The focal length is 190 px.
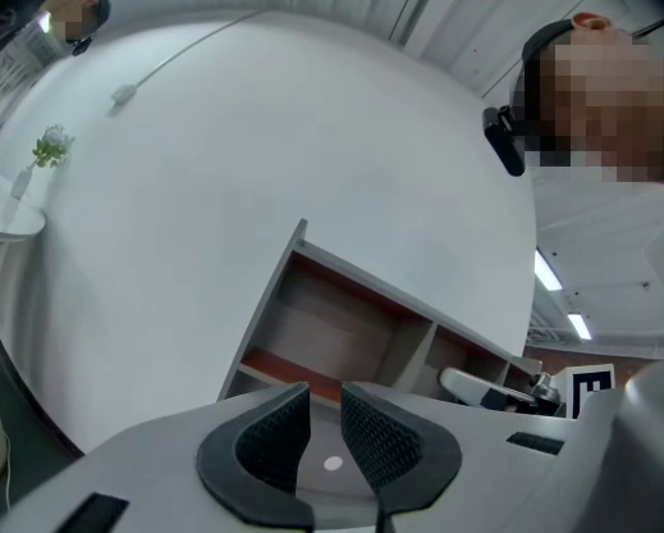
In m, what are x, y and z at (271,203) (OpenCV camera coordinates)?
(-0.149, -0.162, 0.468)

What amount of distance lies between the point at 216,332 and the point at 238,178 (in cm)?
39.2

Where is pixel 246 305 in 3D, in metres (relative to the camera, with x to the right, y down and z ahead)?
(-0.194, 0.086, 0.406)

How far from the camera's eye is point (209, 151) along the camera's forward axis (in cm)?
45.9

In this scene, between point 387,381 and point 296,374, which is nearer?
point 296,374

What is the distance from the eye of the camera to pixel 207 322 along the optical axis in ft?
1.241

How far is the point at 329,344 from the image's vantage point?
0.426 metres

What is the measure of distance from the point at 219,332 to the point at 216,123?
0.619 m

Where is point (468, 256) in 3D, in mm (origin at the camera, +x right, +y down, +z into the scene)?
(457, -41, 582)

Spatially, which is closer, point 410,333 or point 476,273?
point 410,333

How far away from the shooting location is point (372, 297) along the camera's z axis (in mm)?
396

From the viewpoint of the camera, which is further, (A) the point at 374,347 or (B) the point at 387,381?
(A) the point at 374,347

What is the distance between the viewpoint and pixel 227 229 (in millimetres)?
429

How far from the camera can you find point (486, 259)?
60.4cm

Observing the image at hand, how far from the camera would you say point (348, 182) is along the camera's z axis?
529 millimetres

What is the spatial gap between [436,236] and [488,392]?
50.0cm

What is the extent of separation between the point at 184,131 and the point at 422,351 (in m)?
0.878

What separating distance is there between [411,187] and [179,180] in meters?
0.676

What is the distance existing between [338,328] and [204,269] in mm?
347

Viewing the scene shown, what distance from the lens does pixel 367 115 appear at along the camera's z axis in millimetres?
611

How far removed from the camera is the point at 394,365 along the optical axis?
1.288ft

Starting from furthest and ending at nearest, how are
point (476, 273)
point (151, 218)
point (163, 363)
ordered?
point (476, 273)
point (151, 218)
point (163, 363)

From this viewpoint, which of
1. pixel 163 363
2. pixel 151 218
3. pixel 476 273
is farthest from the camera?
pixel 476 273
